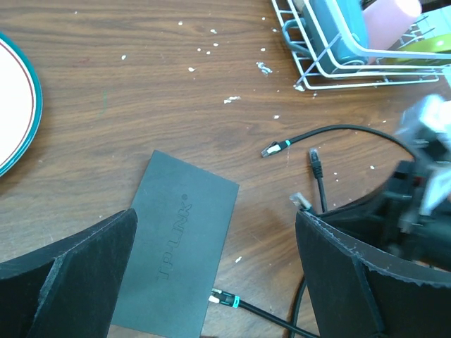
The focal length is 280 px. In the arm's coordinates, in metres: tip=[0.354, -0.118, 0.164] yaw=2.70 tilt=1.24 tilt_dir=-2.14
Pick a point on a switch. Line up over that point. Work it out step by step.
Switch: pixel (176, 247)
Going straight down, the gripper lands at: (171, 243)
Error right in the image ~ 0.005 m
Error up in the image ~ -0.003 m
Image right, in the arm's axes = (cos(yaw), sin(yaw)) = (cos(2.70), sin(2.70)) = (-0.904, 0.427)
Image up, in the arm's axes = (-sin(yaw), cos(yaw)) = (-0.427, -0.904)
Move = error right * image right + error up * image up = 0.005 * (-0.904, 0.427) + (-0.003) * (-0.427, -0.904) = (-0.003, 0.005) m
Target = tip + move = (0.354, -0.118) + (-0.003, 0.005) = (0.351, -0.113) m
Length of the move = sqrt((-0.003)**2 + 0.005**2) = 0.006 m
Lined up to begin with (within 0.02 m)? 0.006 < 0.02, so yes
